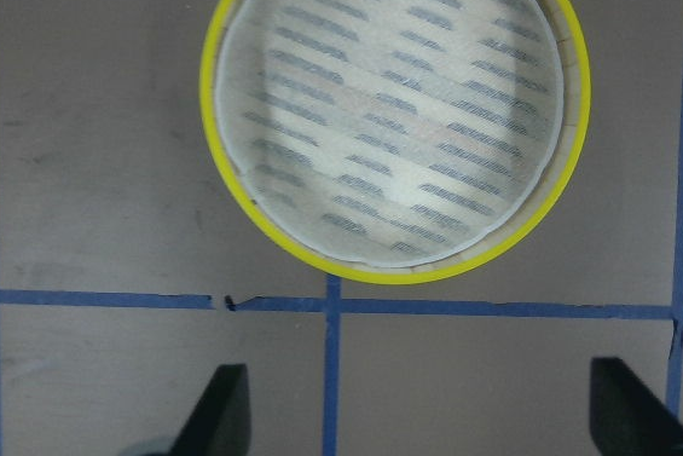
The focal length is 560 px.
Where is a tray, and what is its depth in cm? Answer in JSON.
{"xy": [395, 86], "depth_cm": 34.9}
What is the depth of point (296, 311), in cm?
38.6
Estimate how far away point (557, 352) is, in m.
0.39
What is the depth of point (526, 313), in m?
0.38
